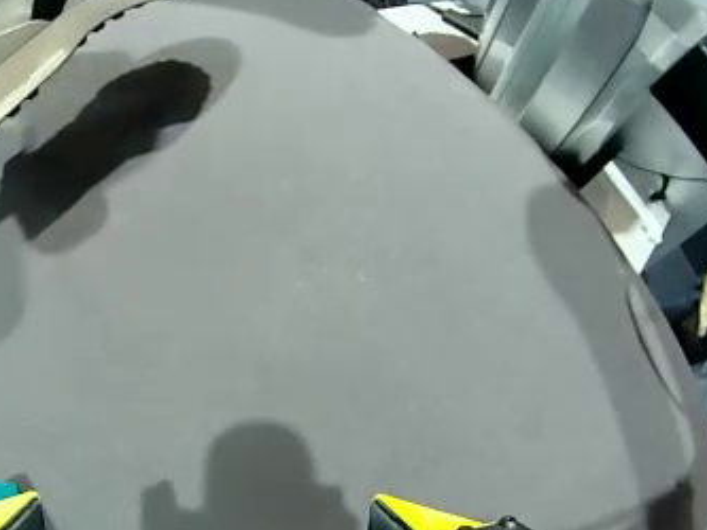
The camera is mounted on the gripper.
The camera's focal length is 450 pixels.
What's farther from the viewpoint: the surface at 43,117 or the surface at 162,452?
surface at 43,117
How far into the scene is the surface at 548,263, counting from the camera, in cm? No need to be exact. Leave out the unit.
42
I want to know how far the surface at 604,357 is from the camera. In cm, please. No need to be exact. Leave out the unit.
39
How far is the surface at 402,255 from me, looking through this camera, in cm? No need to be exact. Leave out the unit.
37
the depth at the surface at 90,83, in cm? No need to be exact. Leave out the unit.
39
